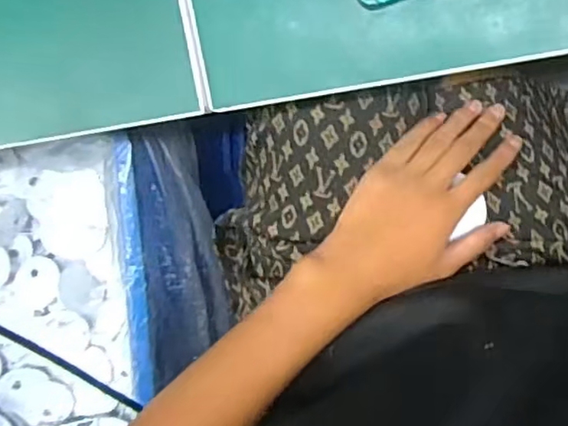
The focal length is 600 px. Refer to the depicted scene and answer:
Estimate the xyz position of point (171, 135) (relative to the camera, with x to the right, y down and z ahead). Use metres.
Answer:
(-0.099, -0.078, 0.594)

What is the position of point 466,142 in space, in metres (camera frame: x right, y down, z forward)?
(0.141, -0.054, 0.434)

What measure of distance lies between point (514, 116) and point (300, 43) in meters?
0.22

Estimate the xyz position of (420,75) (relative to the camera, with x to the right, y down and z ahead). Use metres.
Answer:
(0.075, -0.075, 0.310)

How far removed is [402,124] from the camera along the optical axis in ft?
1.46

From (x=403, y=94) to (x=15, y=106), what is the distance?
9.75 inches

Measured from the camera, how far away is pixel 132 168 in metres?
0.54

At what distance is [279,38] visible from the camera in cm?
32.1

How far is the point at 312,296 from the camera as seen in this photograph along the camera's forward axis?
1.339ft

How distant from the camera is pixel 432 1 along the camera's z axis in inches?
11.60

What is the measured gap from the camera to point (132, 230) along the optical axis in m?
0.55

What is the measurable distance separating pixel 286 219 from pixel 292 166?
0.04m

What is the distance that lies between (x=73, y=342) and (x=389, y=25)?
650 millimetres

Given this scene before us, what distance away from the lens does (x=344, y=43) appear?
1.025 ft

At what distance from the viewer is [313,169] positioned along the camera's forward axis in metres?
0.46

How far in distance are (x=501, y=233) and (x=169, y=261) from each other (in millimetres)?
310

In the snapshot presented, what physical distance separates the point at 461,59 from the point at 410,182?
0.439 feet

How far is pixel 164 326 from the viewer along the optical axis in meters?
0.59
